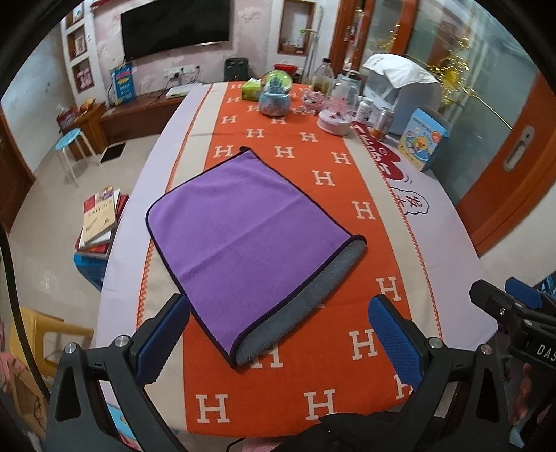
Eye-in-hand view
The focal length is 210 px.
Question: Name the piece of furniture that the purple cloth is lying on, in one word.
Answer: Table

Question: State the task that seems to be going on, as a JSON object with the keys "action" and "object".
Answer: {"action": "handling or folding", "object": "purple cloth"}

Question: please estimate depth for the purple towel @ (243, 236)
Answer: 35.7 centimetres.

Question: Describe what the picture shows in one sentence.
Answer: A black two-jawed gripper is held over a table with an orange patterned runner, where a purple cloth with dark edging and a grey strip lies in front of assorted jars and containers.

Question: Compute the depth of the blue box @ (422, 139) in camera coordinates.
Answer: 49.6 centimetres.

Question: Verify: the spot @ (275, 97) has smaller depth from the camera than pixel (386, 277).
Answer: No.

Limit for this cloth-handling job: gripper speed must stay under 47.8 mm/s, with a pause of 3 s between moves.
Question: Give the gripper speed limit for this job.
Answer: Under 47.8 mm/s

